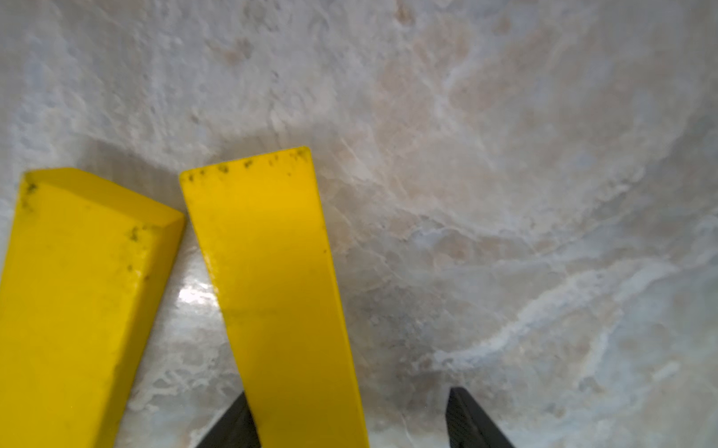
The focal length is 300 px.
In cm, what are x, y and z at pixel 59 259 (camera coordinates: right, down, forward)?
(-6.8, 0.8, 6.7)

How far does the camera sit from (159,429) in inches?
3.70

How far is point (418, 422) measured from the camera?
104mm

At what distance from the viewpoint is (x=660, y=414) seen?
0.372 feet

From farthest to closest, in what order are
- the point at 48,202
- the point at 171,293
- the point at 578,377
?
the point at 578,377
the point at 171,293
the point at 48,202

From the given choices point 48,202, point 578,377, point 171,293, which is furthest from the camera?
point 578,377

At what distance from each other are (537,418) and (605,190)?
0.079m

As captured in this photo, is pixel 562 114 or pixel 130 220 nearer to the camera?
pixel 130 220

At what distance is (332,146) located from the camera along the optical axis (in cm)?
8.3

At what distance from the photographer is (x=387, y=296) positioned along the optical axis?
0.306ft

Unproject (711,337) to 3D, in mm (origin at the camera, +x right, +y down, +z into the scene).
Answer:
(129, 39, 108)

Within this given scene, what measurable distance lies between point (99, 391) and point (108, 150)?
5.8 centimetres

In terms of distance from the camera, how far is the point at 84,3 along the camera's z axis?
7.2cm

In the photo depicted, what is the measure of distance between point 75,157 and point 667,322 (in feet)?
0.629

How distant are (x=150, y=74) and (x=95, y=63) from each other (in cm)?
1.3

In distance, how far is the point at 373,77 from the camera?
0.081 m

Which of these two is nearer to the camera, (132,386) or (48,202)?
(48,202)

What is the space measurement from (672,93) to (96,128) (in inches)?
6.32

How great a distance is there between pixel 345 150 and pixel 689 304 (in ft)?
0.428

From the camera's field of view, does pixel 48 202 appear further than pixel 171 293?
No

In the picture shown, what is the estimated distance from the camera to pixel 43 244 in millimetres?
67

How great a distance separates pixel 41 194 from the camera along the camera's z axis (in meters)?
0.065

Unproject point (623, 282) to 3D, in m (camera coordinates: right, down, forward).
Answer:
(0.089, 0.019, 0.100)
